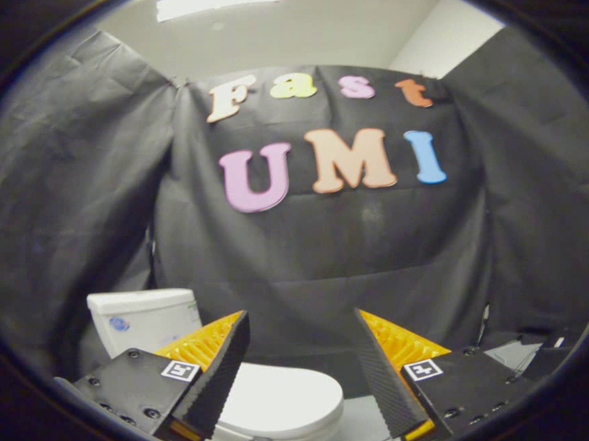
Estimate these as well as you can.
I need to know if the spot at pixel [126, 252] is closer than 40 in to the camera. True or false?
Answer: true
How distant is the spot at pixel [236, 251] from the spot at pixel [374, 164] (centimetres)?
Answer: Approximately 65.4 cm.
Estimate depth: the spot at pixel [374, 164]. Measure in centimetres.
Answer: 79.8 cm, roughly.
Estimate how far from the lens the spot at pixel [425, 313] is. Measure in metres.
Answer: Around 0.699 m.
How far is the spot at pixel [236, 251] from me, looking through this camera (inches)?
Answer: That's 31.6 in.
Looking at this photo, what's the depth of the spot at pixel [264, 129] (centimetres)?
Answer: I'd say 85.9 cm.
